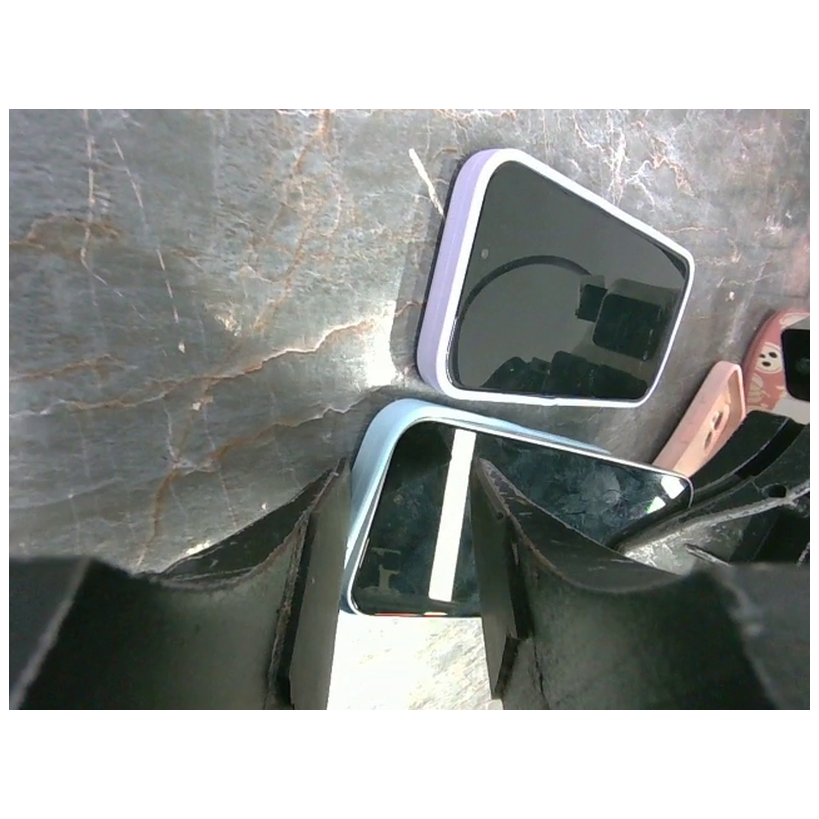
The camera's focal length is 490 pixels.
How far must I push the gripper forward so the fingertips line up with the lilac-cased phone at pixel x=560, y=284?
6.3 centimeters.
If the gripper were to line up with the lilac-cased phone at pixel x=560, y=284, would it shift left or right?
Right.
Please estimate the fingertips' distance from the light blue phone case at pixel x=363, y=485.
1.5 centimeters.
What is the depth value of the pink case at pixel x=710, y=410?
30.2 centimeters.
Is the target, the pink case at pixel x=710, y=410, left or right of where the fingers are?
Right.
